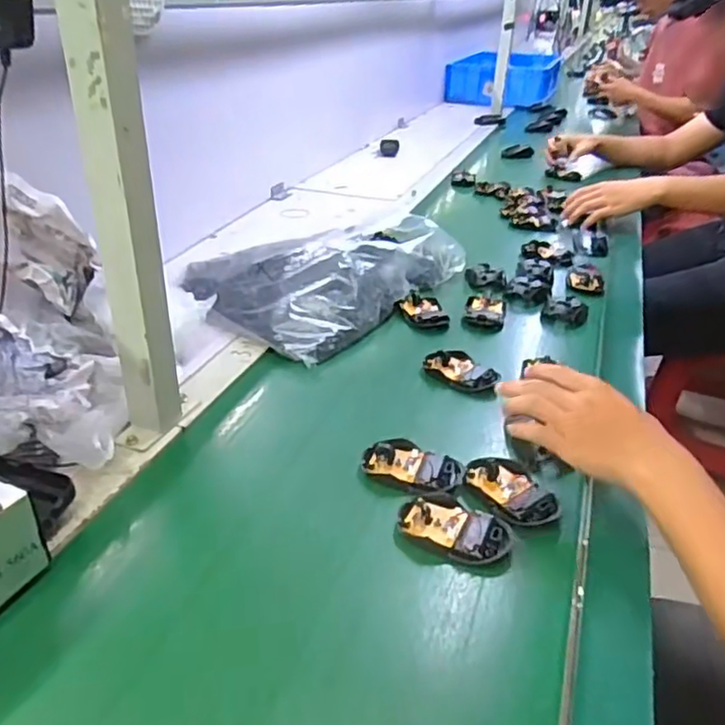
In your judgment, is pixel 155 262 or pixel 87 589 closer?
pixel 87 589

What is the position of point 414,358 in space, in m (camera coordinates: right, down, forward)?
(0.067, -0.005, 0.821)

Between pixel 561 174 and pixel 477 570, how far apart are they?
137.6 centimetres

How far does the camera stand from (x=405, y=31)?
2469 millimetres

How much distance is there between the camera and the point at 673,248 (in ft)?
5.617

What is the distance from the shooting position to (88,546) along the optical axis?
536mm

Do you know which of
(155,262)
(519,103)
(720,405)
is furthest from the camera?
(519,103)

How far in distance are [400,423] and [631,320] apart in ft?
1.372

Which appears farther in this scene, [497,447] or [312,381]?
[312,381]

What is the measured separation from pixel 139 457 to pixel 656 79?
8.423 ft

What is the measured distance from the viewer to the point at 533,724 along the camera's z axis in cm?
41.9

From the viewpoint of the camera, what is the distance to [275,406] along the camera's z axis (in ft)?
2.401

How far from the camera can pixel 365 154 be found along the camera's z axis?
181.9 cm

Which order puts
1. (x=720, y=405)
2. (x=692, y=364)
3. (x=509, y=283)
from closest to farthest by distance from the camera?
(x=509, y=283) < (x=692, y=364) < (x=720, y=405)

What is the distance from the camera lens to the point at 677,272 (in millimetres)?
1710

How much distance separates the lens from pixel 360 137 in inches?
74.71

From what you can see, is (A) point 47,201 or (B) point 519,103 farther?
(B) point 519,103

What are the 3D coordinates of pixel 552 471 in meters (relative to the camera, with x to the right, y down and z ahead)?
(0.185, 0.106, 0.624)

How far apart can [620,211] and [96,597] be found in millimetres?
1146

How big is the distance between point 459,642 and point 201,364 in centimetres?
47.7

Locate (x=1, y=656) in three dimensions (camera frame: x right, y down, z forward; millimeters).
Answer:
(-250, 203, 443)

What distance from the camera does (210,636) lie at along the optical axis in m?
0.477

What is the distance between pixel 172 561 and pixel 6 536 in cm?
12.9
